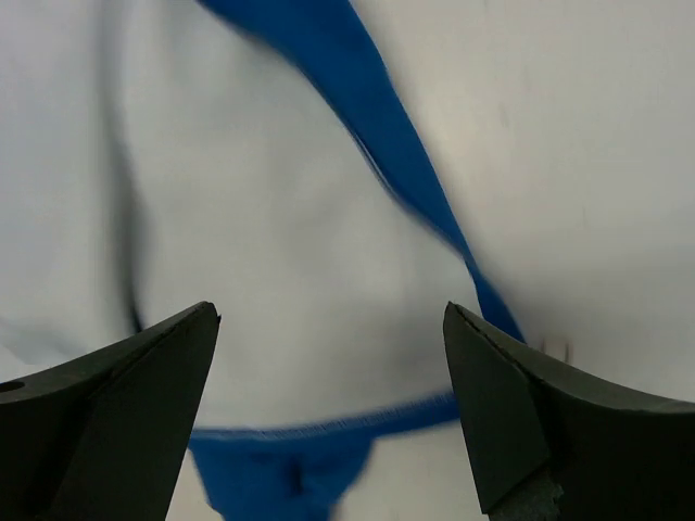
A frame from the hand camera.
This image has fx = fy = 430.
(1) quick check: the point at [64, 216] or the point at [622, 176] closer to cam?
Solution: Of the point at [622, 176] and the point at [64, 216], the one nearer the lens is the point at [622, 176].
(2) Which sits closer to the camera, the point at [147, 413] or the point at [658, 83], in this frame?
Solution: Of the point at [147, 413] and the point at [658, 83], the one in front from the camera's view is the point at [147, 413].
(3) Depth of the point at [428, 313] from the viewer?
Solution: The estimated depth of the point at [428, 313] from the camera is 27 centimeters.
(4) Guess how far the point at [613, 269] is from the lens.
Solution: Relative to the camera, the point at [613, 269] sits at a depth of 24 centimeters.
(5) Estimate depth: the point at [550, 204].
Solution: Judging by eye, the point at [550, 204] is 25 centimeters from the camera.
